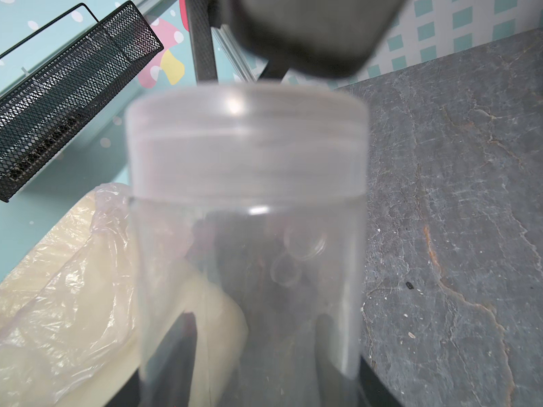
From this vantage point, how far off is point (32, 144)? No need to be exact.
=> approx. 12 inches
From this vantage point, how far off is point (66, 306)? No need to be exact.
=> approx. 6 inches
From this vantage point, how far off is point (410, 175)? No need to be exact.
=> approx. 15 inches
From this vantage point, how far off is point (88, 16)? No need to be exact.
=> approx. 19 inches
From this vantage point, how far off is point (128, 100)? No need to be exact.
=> approx. 21 inches
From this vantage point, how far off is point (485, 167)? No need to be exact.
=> approx. 13 inches
